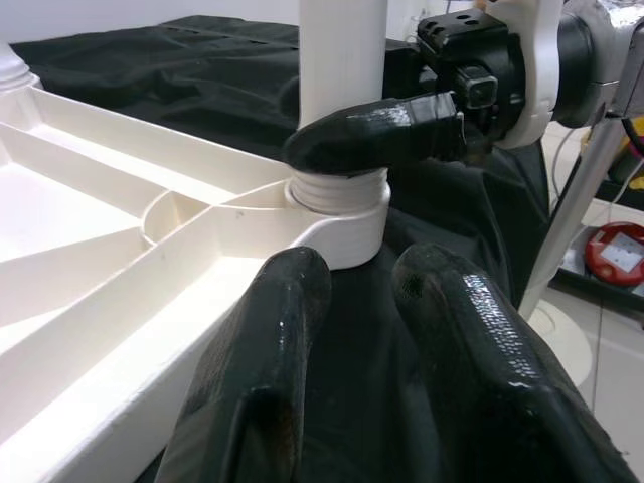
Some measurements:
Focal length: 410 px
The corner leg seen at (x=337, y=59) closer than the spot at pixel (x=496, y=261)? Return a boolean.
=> True
